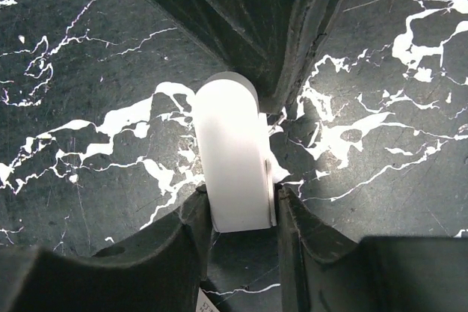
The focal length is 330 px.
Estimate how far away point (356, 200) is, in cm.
15.2
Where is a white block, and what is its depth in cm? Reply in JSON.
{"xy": [232, 151], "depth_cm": 12.2}
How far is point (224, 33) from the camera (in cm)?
10.8
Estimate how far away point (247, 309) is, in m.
0.161
